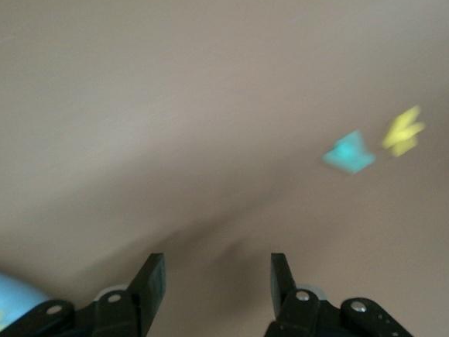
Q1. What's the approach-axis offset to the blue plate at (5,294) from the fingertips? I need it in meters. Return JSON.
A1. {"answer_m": 0.016}

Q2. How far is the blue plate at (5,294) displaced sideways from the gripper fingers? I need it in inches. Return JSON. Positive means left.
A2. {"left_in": 5.2}

